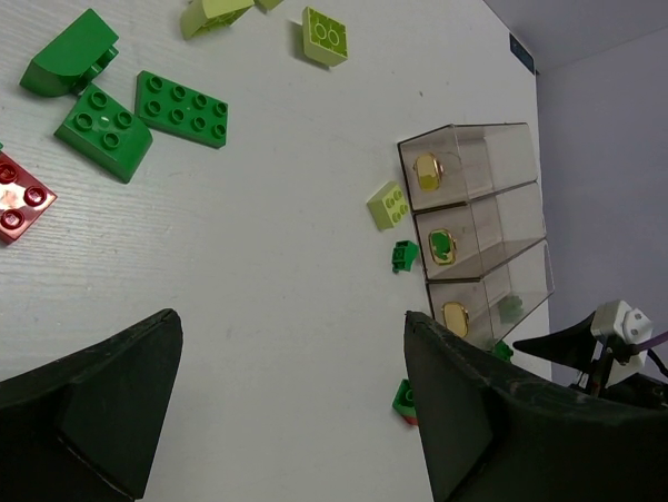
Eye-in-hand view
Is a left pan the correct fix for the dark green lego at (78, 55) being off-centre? yes
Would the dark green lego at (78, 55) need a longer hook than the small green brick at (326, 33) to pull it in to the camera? no
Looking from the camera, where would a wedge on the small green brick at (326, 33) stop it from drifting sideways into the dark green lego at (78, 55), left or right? left
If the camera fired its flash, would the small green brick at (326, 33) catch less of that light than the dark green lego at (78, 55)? yes
